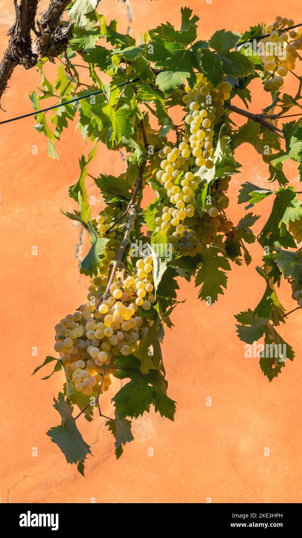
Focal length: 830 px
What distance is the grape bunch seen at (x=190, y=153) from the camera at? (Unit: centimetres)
122.9 cm
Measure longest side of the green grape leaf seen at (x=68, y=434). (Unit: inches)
4.6 in
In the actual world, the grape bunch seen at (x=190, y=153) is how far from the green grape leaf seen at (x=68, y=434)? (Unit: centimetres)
44.3 cm
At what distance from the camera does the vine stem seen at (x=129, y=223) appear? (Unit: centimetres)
125.9 cm
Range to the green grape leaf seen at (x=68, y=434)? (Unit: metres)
1.174 m
